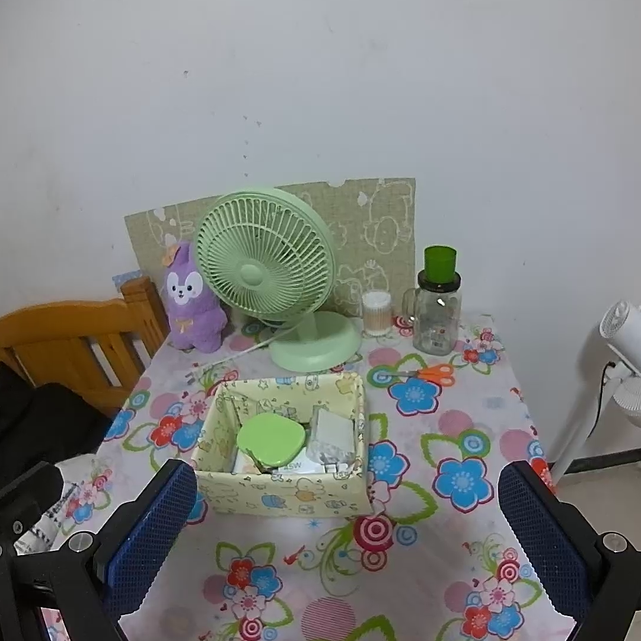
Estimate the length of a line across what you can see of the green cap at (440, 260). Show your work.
Actual span ≈ 6.3 cm
Endpoints: (440, 245), (440, 284)
Span in pixels = 284 - 245 = 39 px
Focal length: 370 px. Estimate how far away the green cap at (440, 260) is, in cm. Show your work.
Depth = focal length · actual span / span in pixels = 370 · 6.3 / 39 = 59.8 cm
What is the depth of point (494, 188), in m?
0.591
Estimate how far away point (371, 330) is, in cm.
71.8
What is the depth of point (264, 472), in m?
0.447
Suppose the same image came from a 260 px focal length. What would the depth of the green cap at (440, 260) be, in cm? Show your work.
Depth = focal length · actual span / span in pixels = 260 · 6.3 / 39 = 42.0 cm
